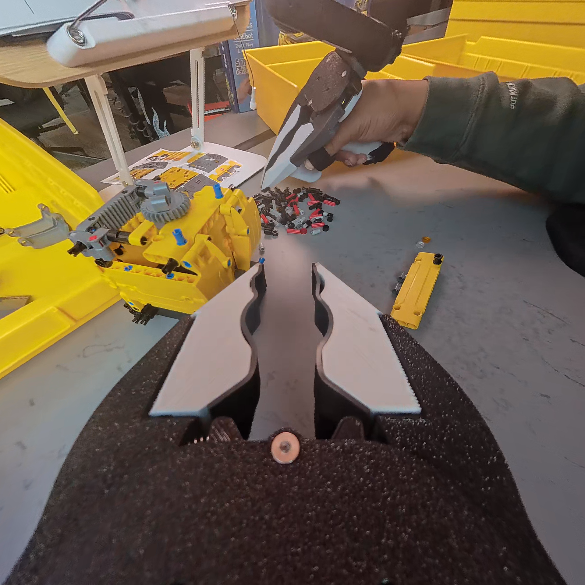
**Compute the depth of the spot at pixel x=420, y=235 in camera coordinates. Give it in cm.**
28.2cm

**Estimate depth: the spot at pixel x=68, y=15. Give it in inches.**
6.9in

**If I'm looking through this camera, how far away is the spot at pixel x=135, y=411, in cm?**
6.3cm

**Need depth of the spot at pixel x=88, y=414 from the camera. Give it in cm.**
17.6cm

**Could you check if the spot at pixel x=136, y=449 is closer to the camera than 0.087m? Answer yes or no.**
yes

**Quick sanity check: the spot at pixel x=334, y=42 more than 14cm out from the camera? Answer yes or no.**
yes

